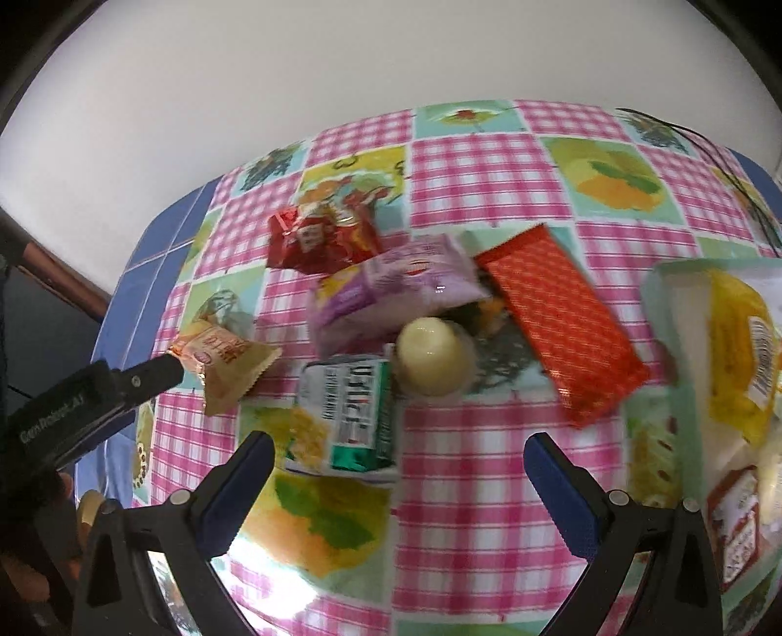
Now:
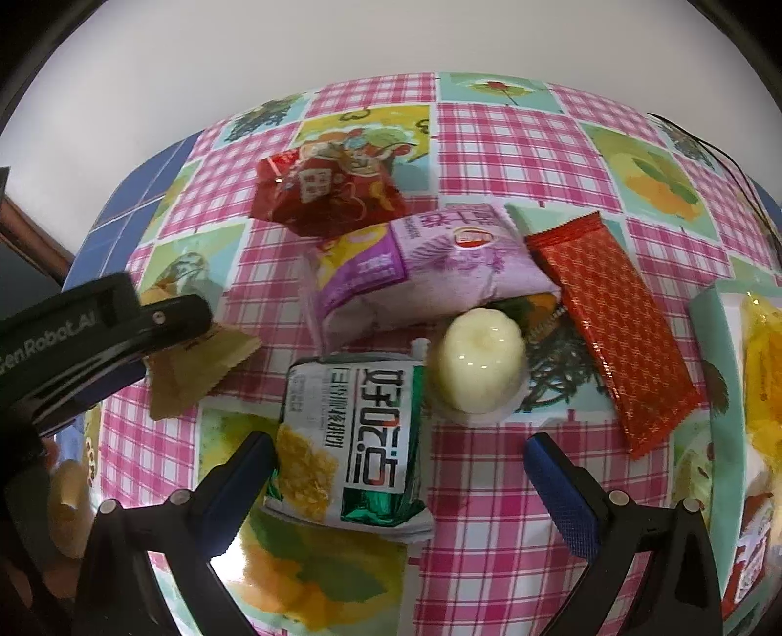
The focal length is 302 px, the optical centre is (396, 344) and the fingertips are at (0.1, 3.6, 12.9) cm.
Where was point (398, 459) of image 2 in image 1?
[370, 425]
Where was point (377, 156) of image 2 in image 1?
[362, 202]
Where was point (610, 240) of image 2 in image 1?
[551, 246]
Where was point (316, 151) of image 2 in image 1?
[309, 211]
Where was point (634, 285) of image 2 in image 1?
[573, 282]
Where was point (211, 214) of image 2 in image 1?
[237, 257]
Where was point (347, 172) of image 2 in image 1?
[335, 224]
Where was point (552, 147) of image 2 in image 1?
[510, 168]
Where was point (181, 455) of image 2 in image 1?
[224, 444]
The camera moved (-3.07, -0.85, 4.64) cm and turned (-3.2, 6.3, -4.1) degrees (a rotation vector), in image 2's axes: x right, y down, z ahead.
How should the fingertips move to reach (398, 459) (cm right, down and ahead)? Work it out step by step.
Match in image 1: (370, 425)
Lens distortion: small
Corrected for the turn = (370, 425) rotated by (3.2, -6.3, 4.1) degrees = (331, 405)
Disparity in x = 331 - 398 = -67 px
Pixels from centre = 331 - 396 = -65 px
Depth = (focal length · move right - pixels from centre · move ahead) / disparity = (302 · (-3.07) - (-65) · 4.64) / (-67) = (-927.14 - (-301.6)) / (-67) = -625.54 / (-67) = 9.3 cm
Right of the camera ≈ 0.1 cm
Down from the camera ≈ 3.7 cm
Offset = (right, down, depth) - fingertips = (0.1, 3.7, 9.3) - (0.1, 3.6, 12.9) = (0.0, 0.1, -3.6) cm
Would closing now pinch that exact spot? maybe
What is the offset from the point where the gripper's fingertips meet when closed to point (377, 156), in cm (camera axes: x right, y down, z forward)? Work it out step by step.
Match in image 1: (362, 202)
Lens distortion: large, but it has little effect on this depth
Corrected for the turn = (362, 202) rotated by (3.2, -6.3, 4.1) degrees = (338, 175)
Disparity in x = 338 - 377 = -39 px
Pixels from centre = 338 - 396 = -58 px
Depth = (focal length · move right - pixels from centre · move ahead) / disparity = (302 · (-3.07) - (-58) · 4.64) / (-39) = (-927.14 - (-269.12)) / (-39) = -658.02 / (-39) = 16.9 cm
Right of the camera ≈ -1.2 cm
Down from the camera ≈ -12.3 cm
Offset = (right, down, depth) - fingertips = (-1.2, -12.3, 16.9) - (0.1, 3.6, 12.9) = (-1.3, -15.9, 4.0) cm
Would closing now pinch that exact spot? no
